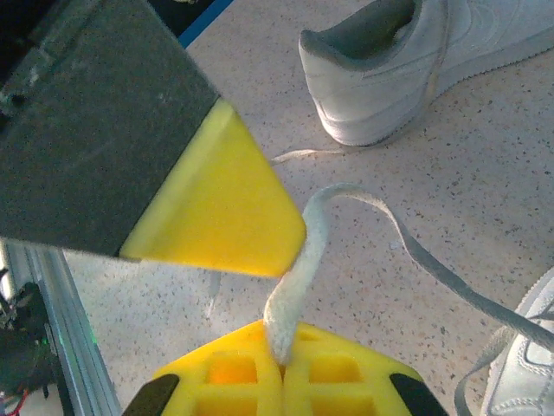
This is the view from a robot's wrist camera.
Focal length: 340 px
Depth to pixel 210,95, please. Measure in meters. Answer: 0.063 m
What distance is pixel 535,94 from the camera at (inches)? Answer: 11.1 in
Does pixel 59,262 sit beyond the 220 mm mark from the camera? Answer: Yes
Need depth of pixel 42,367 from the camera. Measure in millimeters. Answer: 362 mm
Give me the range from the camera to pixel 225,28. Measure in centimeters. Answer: 51.5 cm
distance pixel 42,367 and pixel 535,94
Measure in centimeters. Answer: 54.8 cm
